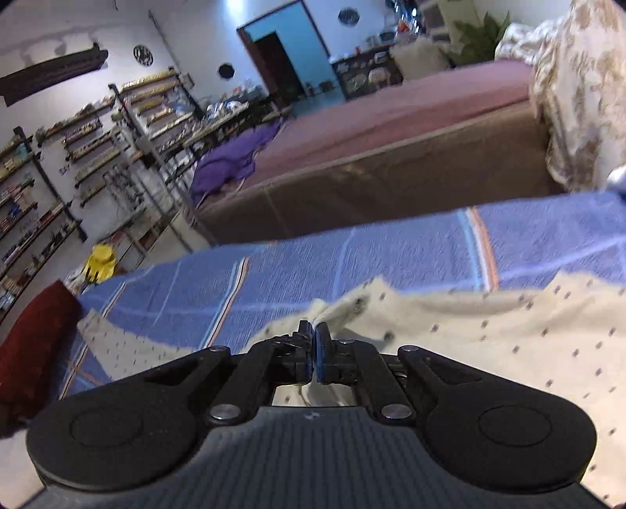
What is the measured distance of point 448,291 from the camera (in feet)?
0.819

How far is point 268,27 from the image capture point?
3497 millimetres

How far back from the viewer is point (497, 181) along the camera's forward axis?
67.6cm

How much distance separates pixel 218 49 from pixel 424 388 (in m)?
5.284

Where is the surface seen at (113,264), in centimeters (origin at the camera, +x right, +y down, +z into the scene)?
(-179.1, 5.3, 212.6)

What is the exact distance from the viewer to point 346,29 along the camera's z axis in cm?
339.6

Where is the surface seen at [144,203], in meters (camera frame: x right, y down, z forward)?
(-2.002, -0.651, 2.949)

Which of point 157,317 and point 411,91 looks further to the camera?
point 411,91

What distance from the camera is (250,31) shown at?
11.618 feet

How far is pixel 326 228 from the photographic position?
82.7cm

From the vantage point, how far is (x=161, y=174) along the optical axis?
339.7 cm

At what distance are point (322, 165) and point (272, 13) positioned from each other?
4482 mm

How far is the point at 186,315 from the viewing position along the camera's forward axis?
40.1cm

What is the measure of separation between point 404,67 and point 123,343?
247.5cm

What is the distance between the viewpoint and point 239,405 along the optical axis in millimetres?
58

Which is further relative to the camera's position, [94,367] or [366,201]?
[366,201]

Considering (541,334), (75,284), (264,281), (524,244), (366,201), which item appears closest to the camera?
(541,334)

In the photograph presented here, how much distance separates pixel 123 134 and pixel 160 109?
91.5 cm

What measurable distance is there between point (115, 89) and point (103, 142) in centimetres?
86.0

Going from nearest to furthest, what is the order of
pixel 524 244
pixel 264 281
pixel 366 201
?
pixel 524 244, pixel 264 281, pixel 366 201

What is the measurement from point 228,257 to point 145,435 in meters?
0.436

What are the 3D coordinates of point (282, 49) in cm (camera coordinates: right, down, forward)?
(-54.3, -331.8, 374.3)

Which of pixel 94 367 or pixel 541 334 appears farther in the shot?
pixel 94 367
